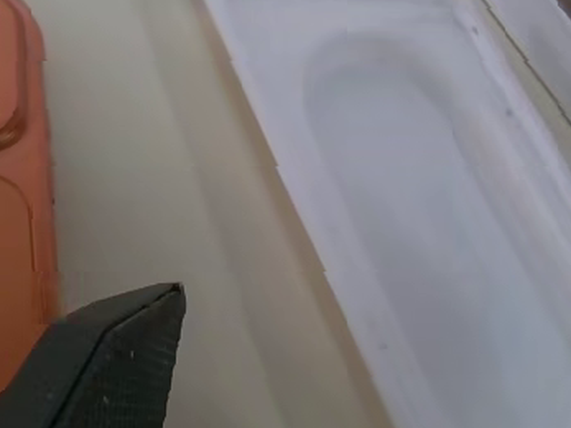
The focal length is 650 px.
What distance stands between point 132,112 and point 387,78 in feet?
0.254

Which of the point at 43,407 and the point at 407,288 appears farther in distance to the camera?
the point at 407,288

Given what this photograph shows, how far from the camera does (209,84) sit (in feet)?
0.547

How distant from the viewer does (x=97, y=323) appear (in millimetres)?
80

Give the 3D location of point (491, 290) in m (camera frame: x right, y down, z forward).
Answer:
(0.053, 0.020, 0.162)

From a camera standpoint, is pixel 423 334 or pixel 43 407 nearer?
pixel 43 407

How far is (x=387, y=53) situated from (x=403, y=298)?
8.5cm

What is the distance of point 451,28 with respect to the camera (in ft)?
0.723

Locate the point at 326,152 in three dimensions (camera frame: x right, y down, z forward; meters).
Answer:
(0.011, -0.016, 0.167)

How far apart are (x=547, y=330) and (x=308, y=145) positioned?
0.254 feet

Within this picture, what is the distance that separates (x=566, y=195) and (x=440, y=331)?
0.076 meters

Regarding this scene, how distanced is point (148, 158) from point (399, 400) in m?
0.076

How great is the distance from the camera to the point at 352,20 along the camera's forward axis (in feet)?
0.662

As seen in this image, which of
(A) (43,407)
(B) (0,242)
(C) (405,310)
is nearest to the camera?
(A) (43,407)

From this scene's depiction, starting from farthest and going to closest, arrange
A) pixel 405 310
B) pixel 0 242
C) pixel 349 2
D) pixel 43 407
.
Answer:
pixel 349 2, pixel 405 310, pixel 0 242, pixel 43 407

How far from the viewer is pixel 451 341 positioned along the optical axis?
14.8 cm

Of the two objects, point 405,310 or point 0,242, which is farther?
point 405,310

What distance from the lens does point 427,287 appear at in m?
0.154

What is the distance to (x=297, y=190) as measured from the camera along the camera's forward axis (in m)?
0.158

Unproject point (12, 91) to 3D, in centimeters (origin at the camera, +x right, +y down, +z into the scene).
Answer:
(-5.1, -2.3, 12.9)

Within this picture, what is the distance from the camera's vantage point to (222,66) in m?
0.172

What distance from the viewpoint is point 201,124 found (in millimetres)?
159
